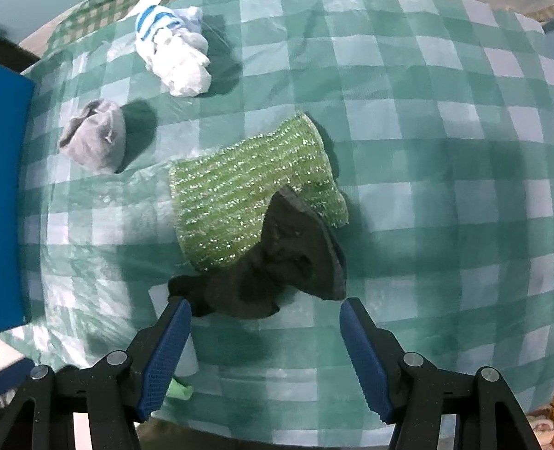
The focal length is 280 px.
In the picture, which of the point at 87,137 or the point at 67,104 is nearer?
the point at 87,137

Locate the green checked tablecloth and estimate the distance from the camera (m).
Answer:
(437, 164), 0.166 m

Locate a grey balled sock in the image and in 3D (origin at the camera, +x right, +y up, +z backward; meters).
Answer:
[95,141], at (-0.125, 0.059, -0.162)

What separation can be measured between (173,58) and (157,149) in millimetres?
71

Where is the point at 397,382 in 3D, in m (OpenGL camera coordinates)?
(0.035, -0.044, -0.067)

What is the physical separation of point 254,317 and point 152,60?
0.630 feet

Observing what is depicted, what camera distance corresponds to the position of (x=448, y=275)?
0.163m

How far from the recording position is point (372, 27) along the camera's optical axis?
0.574 ft

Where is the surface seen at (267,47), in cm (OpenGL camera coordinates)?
(-0.6, 13.6, -18.7)

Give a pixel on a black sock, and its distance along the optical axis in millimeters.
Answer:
(277, 256), 147 millimeters

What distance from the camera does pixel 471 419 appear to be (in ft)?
0.170

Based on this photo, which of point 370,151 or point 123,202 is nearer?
point 370,151

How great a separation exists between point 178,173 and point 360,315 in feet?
0.492

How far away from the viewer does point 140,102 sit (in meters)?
0.201

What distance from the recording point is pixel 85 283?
0.204m

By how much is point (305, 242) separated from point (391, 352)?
0.071 meters

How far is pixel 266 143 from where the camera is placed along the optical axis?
0.176 metres

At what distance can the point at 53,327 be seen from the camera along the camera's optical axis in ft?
0.688

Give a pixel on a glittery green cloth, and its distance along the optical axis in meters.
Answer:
(240, 191), 0.174 meters

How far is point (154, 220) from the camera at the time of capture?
195mm
